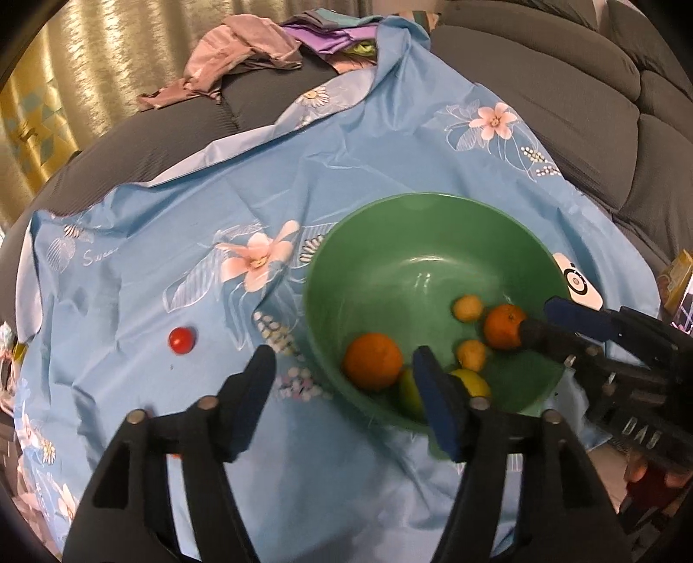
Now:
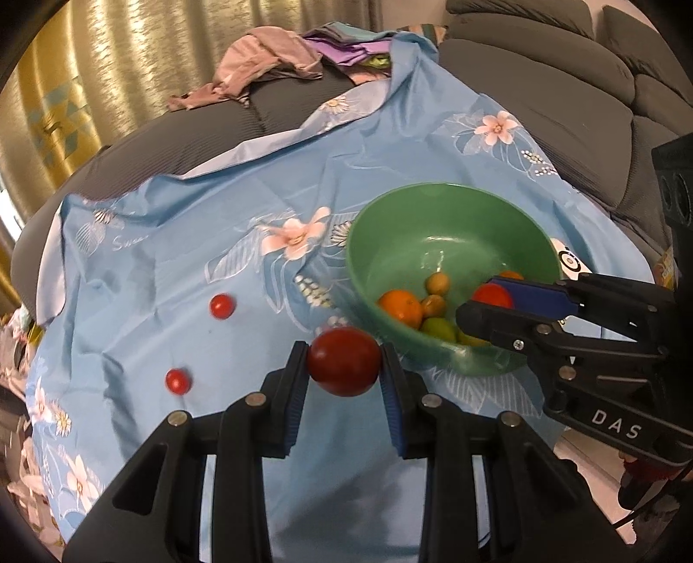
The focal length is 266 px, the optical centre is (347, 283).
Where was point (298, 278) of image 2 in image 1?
[256, 315]
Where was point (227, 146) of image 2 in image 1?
[197, 146]
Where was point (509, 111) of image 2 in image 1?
[507, 102]
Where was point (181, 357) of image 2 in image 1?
[145, 393]
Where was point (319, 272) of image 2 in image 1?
[283, 304]
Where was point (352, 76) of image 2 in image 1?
[335, 65]
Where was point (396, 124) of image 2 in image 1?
[382, 117]
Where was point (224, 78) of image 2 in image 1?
[194, 72]
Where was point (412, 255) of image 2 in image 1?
[394, 279]
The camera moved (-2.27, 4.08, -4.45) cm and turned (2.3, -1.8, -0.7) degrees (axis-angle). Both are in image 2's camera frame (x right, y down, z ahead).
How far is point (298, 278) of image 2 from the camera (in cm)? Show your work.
In image 1: (256, 315)
Lens distortion: small
Without the rotation = (256, 315) rotated by (-2.3, 1.8, 0.7) degrees = (264, 324)
Disparity in y = 324 − 278 = 46 px
Pixels from centre = 324 − 283 = 41 px
Depth = (focal length × move down − pixels from centre × move ahead) ÷ disparity = (266 × 4.08 − 41 × (-4.45)) ÷ 46 = (1085.28 − (-182.45)) ÷ 46 = 1267.73 ÷ 46 = 27.6 cm
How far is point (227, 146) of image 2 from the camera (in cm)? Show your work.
In image 1: (197, 146)
Lens distortion: too large to triangulate
Depth by eye ≈ 48.1 cm
